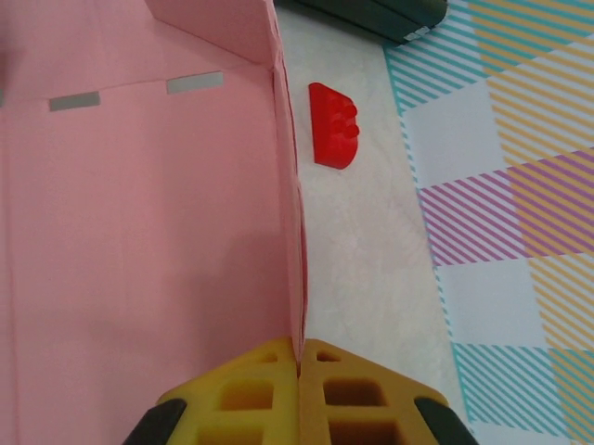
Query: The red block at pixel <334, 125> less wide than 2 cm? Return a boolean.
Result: false
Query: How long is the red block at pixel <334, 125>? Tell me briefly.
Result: The actual length of the red block at pixel <334, 125> is close to 6 cm.
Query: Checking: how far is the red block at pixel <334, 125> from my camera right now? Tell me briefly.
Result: From the lens, the red block at pixel <334, 125> is about 27 cm away.
